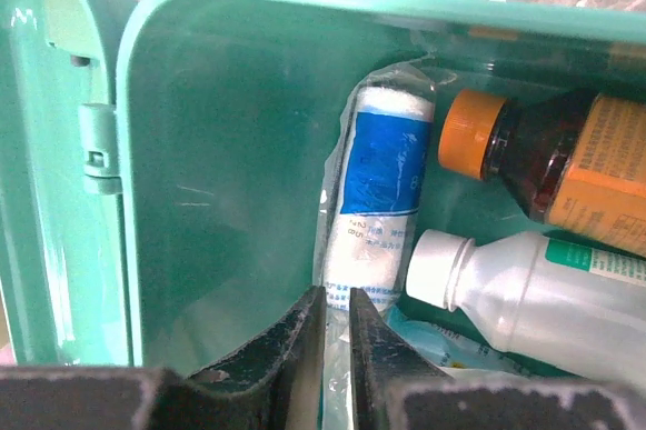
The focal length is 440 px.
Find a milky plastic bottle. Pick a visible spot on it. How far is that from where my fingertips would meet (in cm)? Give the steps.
Where the fingertips would meet: at (358, 300), depth ≈ 14.9 cm
Milky plastic bottle: at (578, 310), depth ≈ 13.6 cm
Ahead = object depth - fingertip depth = 13.6 - 14.9 = -1.3 cm
Right of the fingertips ≈ 6.9 cm
Down from the fingertips ≈ 0.2 cm
Distance = √(ahead² + right² + down²) = √((-1.3)² + 6.9² + 0.2²) = 7.0 cm
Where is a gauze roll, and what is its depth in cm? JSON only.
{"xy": [379, 187], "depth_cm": 15.6}
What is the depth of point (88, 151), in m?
0.09
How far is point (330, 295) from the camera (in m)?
0.17
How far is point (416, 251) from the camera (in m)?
0.17
